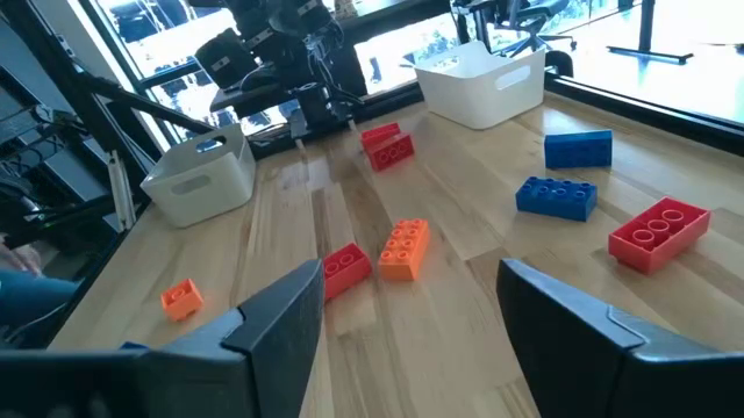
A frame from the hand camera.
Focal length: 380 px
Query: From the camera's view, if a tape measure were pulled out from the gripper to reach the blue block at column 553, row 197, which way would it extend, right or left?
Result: Right
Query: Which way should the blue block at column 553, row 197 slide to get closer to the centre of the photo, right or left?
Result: Left
